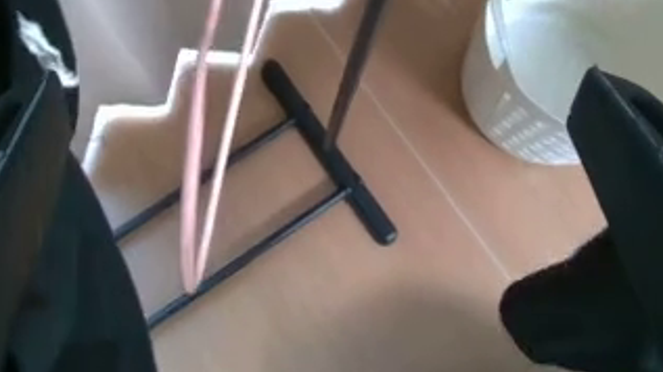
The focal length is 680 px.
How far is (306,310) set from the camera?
47.03 inches

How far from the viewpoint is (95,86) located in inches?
42.67

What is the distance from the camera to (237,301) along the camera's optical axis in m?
1.187

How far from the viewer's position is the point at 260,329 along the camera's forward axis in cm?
118.2

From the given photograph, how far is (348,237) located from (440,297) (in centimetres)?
18.7

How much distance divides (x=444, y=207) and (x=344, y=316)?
262 millimetres

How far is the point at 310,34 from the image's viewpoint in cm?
129.0

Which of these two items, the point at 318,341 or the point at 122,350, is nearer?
the point at 122,350

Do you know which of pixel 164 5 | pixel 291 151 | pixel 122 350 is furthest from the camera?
pixel 291 151

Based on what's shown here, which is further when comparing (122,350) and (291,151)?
(291,151)

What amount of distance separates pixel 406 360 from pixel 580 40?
2.246 feet

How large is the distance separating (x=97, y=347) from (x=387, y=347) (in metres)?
0.809

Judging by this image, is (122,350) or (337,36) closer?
(122,350)

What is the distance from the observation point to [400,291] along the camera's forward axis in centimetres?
121.2

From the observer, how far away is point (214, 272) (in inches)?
46.66

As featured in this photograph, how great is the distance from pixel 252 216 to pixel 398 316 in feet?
1.002

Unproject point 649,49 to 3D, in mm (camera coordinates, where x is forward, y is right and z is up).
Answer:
(1220, 556, 244)

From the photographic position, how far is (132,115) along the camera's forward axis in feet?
4.066

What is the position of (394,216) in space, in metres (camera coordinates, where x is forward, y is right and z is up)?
(1.235, 0.110, -0.050)

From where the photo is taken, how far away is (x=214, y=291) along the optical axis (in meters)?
1.188

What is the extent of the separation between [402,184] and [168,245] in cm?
43.0

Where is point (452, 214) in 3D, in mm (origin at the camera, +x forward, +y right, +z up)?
(1243, 214, -46)

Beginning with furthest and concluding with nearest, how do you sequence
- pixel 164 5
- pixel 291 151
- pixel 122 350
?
pixel 291 151 > pixel 164 5 > pixel 122 350
